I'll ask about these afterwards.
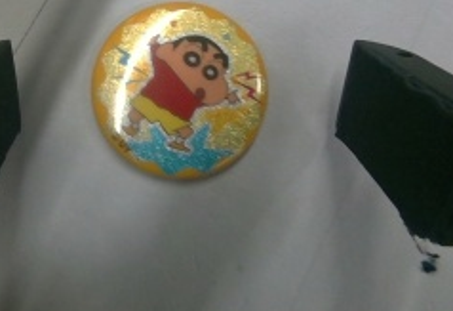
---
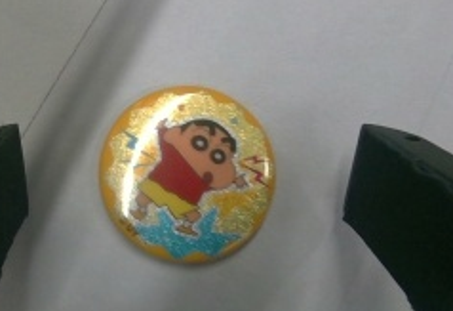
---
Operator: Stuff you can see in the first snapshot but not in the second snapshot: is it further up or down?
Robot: down
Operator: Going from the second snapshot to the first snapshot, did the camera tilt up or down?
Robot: down
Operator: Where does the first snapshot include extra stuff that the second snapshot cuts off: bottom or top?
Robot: bottom
